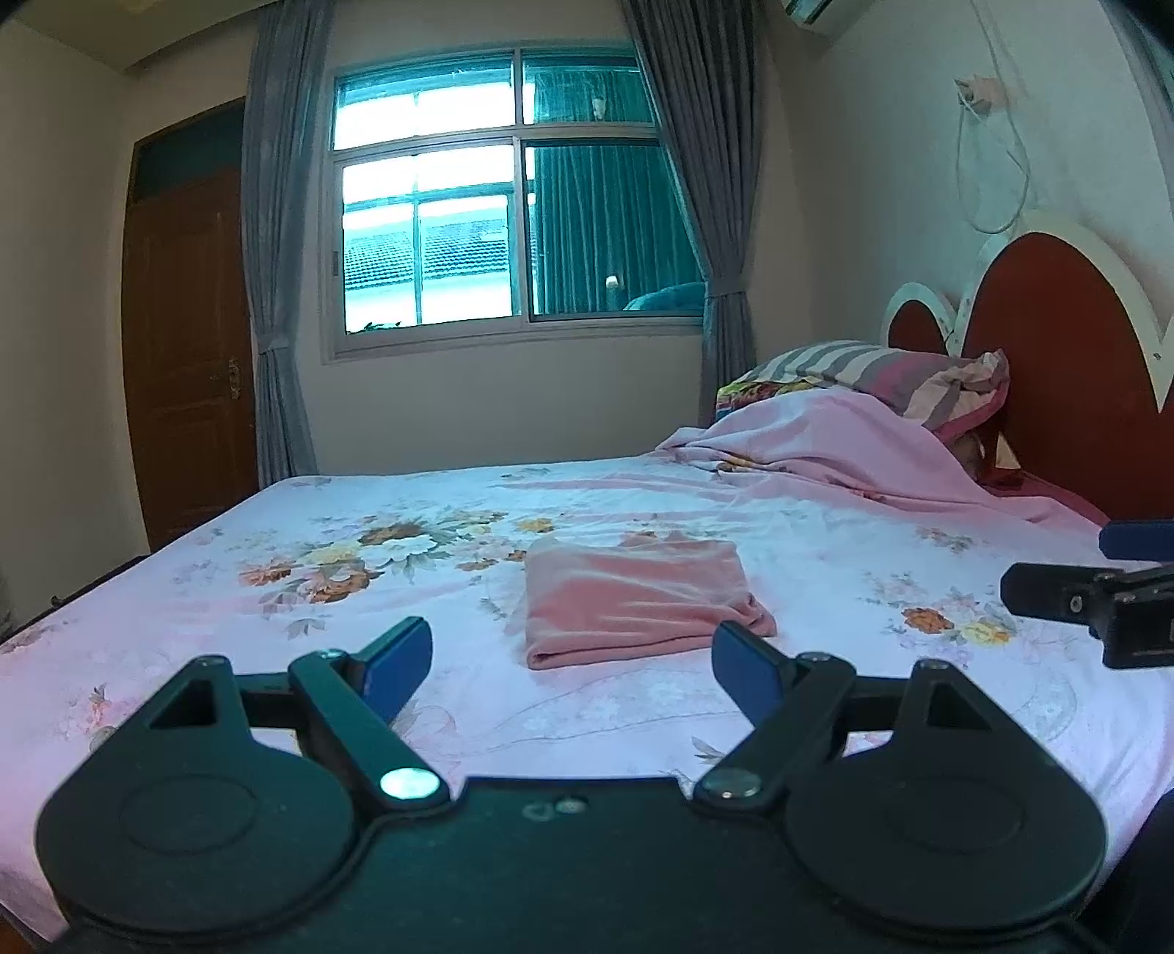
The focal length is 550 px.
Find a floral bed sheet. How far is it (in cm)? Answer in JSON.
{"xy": [382, 558], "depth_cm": 79.9}
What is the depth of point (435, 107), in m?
1.94
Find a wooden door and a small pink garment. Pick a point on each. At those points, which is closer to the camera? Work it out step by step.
Wooden door: at (187, 353), depth: about 192.5 cm
Small pink garment: at (635, 597), depth: about 56.6 cm
Comparison: 56.6 < 192.5
Closer to the camera: small pink garment
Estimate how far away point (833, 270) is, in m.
1.84
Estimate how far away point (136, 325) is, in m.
1.86
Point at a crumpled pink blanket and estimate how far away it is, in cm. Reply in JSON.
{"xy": [830, 448], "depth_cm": 97.5}
